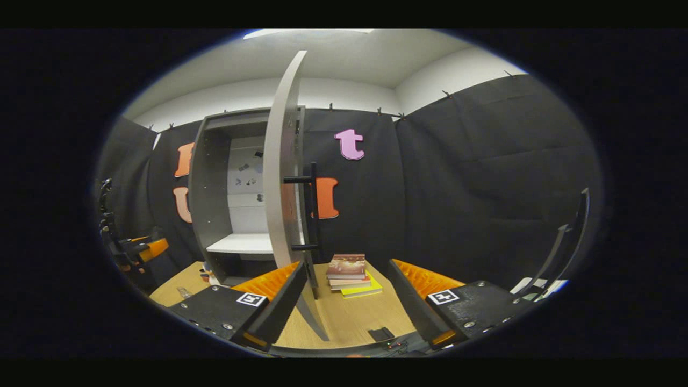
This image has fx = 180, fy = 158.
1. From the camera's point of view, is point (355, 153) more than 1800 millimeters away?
No
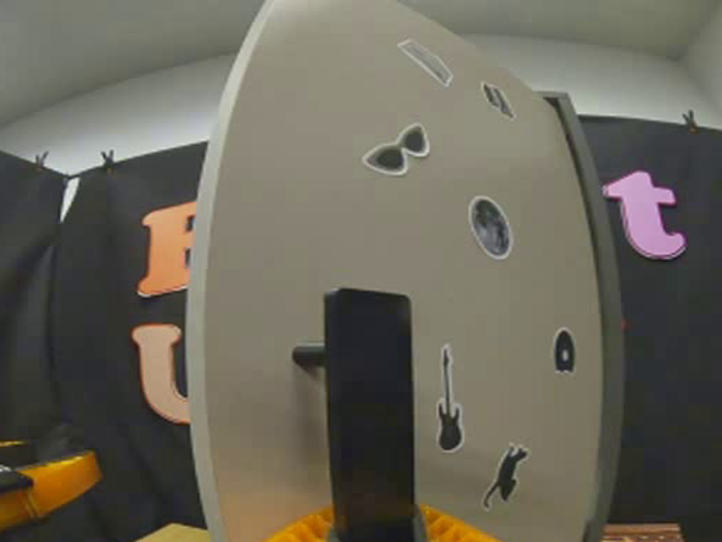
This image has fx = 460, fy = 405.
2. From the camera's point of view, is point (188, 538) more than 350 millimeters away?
Yes
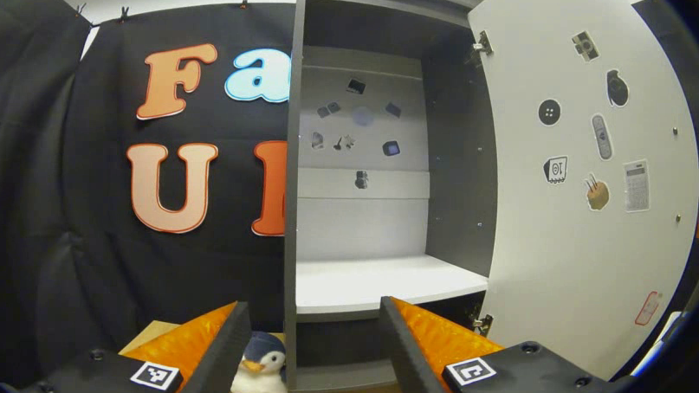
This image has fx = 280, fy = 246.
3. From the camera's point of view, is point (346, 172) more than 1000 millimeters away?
No
